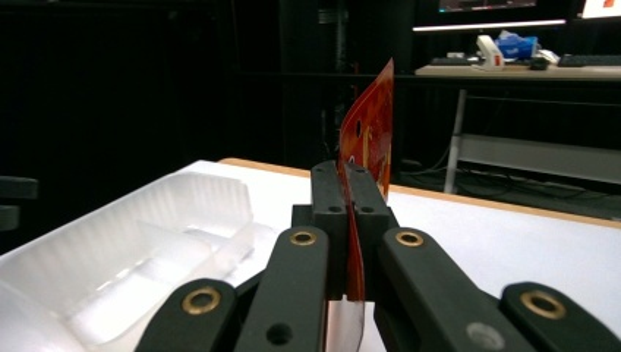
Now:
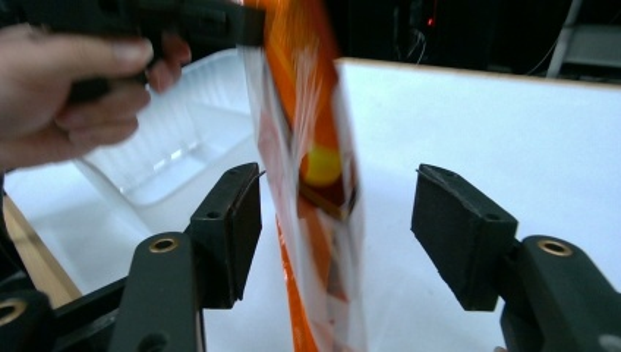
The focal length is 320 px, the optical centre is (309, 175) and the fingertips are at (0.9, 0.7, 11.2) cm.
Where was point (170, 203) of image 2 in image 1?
[128, 339]
